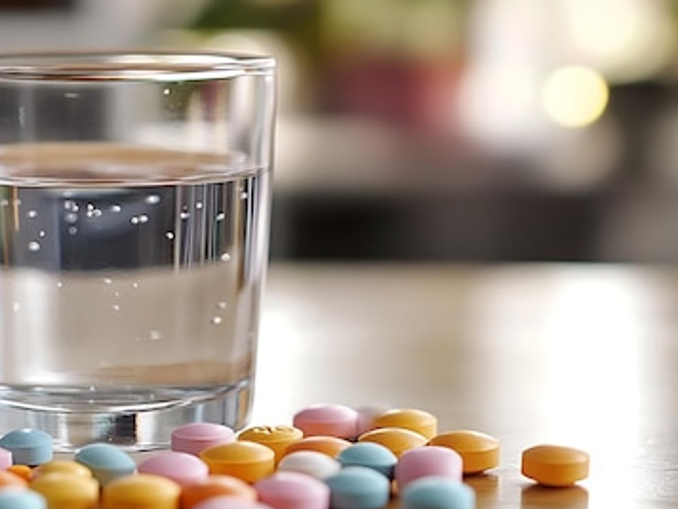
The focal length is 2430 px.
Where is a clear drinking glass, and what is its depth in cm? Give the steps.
Pixel: (98, 239)
Edges: (94, 52), (101, 441)
Size in pixels = sqrt((101 - 94)^2 + (441 - 52)^2) = 389 px
Actual size: about 9.7 cm
Depth = focal length * actual size / size in pixels = 2430 * 9.7 / 389 = 60.6 cm
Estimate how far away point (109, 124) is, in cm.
65.2
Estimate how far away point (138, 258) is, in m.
0.598
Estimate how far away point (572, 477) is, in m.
0.562
